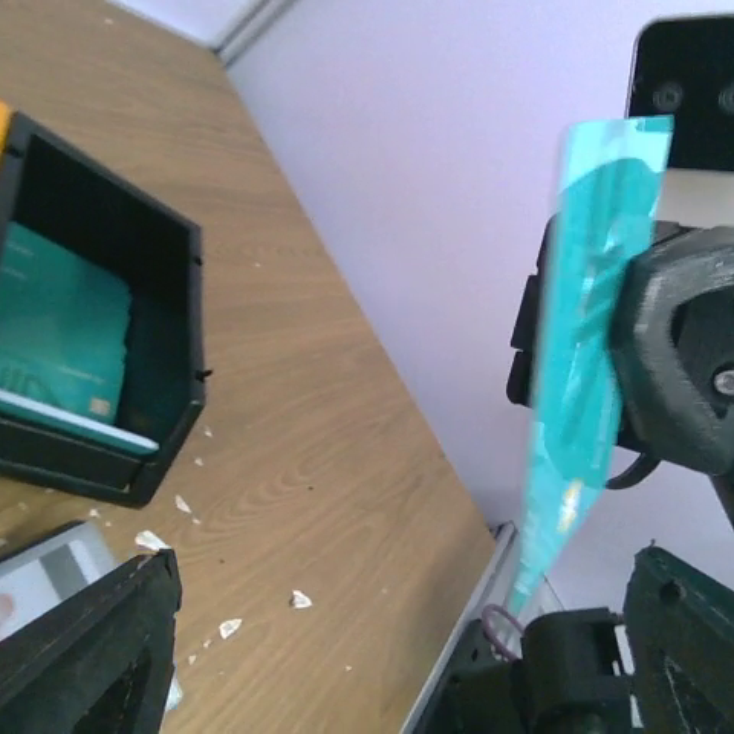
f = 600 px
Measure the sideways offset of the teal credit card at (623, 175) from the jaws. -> Right: 3.7 cm.
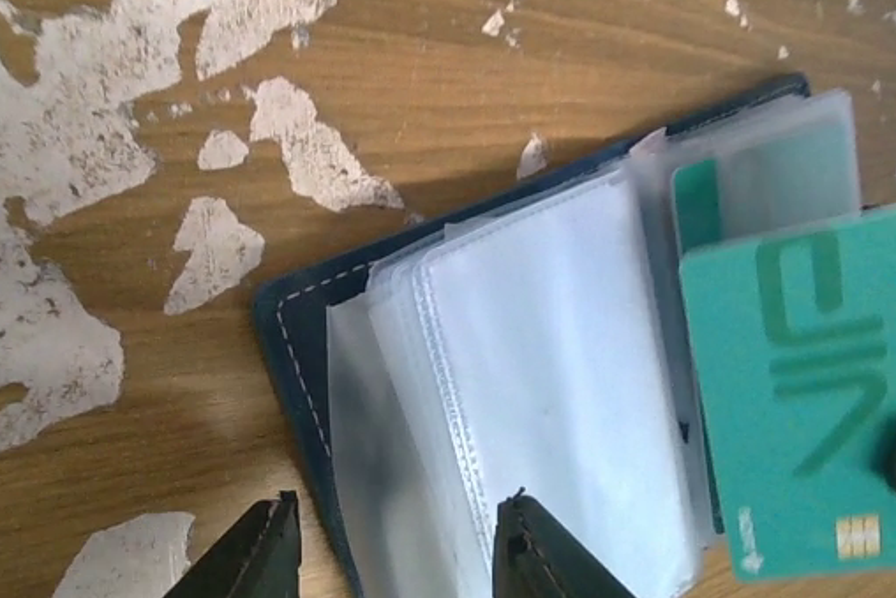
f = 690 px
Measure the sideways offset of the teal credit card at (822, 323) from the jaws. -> Right: 7.9 cm.
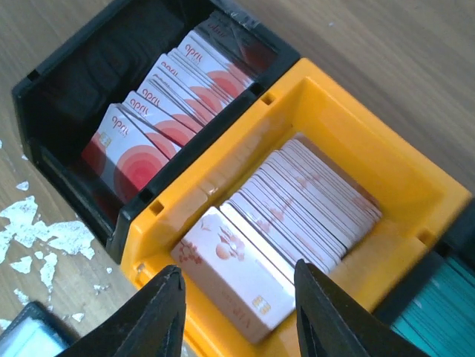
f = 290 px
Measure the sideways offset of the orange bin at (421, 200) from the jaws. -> Right: 10.7 cm.
